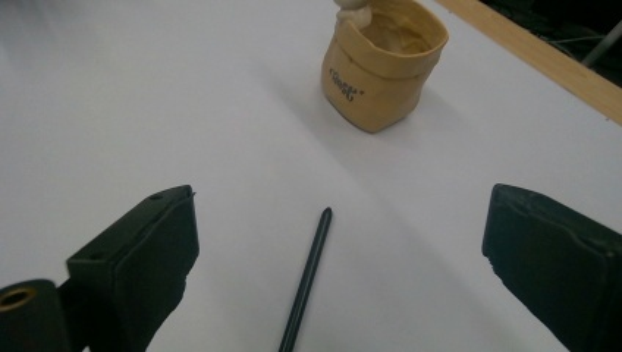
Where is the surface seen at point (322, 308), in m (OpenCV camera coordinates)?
(0.007, 0.079, 0.188)

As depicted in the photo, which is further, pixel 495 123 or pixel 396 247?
pixel 495 123

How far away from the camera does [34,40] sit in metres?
0.290

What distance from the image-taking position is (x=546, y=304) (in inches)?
2.77

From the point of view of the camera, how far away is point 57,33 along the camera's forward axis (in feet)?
0.977

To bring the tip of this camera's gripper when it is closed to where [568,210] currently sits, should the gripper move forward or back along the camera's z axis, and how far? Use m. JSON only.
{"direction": "back", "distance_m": 0.040}

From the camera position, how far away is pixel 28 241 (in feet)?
0.634

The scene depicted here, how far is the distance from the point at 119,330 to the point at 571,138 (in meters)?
0.360

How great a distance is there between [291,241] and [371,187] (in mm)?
74

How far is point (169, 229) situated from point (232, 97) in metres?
0.218

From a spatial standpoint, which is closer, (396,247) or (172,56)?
(396,247)

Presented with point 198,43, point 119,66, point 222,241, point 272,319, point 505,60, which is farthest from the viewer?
point 505,60

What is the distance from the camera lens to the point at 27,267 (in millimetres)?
185

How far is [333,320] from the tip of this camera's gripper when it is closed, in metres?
0.106

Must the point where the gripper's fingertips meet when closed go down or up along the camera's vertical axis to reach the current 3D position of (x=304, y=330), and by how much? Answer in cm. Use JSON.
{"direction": "down", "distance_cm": 8.2}

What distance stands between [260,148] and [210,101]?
66mm

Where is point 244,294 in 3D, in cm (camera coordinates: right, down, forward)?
(-3.9, 7.0, 18.8)

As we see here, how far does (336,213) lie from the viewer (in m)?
0.223

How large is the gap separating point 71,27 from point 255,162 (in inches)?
9.45

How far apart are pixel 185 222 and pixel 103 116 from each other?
0.222 m

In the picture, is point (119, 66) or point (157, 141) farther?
point (119, 66)

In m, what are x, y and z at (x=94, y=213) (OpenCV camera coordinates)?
(-0.141, 0.025, 0.207)

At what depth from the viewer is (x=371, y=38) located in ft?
0.861

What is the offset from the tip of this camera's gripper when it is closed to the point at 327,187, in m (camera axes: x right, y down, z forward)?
(0.004, 0.002, 0.122)

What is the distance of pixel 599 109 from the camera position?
0.321 meters

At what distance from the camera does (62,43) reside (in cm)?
29.1

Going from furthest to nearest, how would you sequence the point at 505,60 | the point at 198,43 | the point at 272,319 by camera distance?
the point at 505,60 > the point at 198,43 > the point at 272,319
